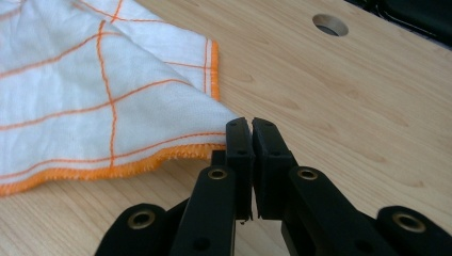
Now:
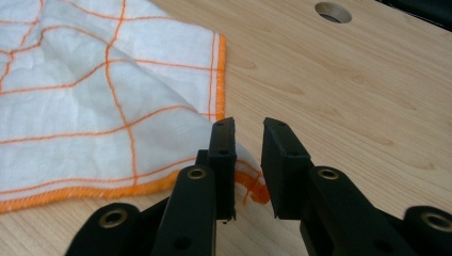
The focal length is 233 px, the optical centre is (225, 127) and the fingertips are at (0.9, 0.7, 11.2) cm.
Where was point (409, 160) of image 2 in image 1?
[400, 178]
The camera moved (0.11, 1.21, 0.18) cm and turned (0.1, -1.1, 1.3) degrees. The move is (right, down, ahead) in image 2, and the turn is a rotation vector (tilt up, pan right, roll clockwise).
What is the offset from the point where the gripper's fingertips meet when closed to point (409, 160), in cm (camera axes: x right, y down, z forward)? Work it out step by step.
Same point in image 1: (400, 178)
Lens distortion: small
Corrected for the turn = (400, 178) rotated by (-0.1, 1.1, -1.3) degrees = (408, 175)
Shift in y = 175 − 160 = 15 px
Pixels from centre = 175 − 127 = 48 px
Depth = (focal length × move down − pixels from centre × move ahead) ÷ shift = (233 × 1.21 − 48 × 0.18) ÷ 15 = (281.93 − 8.64) ÷ 15 = 273.29 ÷ 15 = 18.2 cm
Right of the camera ≈ 14.6 cm
Down from the camera ≈ 2.6 cm
From the fingertips = (right, down, depth) − fingertips = (14.6, 2.6, 18.2) − (0.9, 0.7, 11.2) = (13.7, 1.9, 7.0) cm
Would the fingertips close on that exact spot? no
